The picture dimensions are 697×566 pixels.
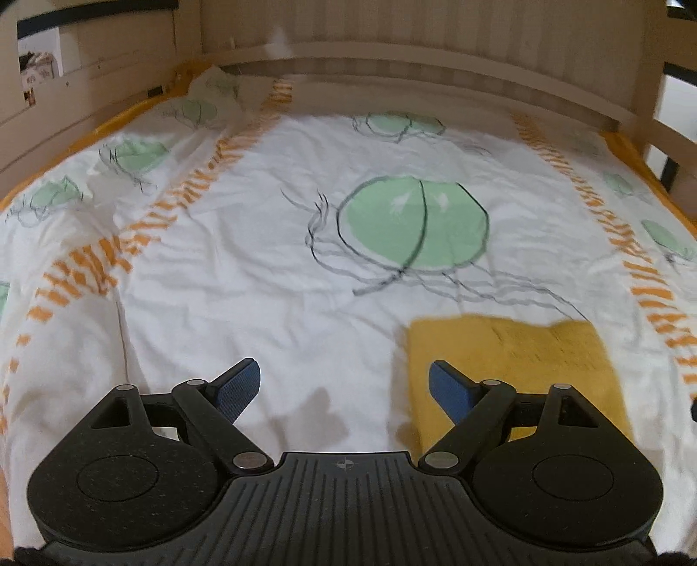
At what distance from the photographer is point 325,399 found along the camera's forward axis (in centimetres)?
24.9

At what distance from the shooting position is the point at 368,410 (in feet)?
0.796

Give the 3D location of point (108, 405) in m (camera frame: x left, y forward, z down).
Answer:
(0.070, 0.073, 0.034)

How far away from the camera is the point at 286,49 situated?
3.068 ft

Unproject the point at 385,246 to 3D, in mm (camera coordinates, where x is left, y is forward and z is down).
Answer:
(-52, 408, -57)

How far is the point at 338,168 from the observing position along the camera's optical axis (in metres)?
0.570

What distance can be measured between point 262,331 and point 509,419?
0.248 meters

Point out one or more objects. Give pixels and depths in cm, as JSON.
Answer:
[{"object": "white bedcover", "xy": [270, 279], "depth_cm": 34.6}, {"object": "small yellow garment", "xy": [536, 362], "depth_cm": 23.5}]

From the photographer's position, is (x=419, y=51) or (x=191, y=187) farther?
(x=419, y=51)

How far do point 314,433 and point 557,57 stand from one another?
1378mm

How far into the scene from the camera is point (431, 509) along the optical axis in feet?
0.153

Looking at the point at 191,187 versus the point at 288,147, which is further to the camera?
the point at 288,147

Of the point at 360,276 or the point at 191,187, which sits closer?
the point at 360,276

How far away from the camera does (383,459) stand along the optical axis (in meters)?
0.063

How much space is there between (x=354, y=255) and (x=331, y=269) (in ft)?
0.133

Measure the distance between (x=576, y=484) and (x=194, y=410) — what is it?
0.311 ft

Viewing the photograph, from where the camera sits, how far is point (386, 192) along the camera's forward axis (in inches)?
19.86

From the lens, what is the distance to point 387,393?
25.4cm
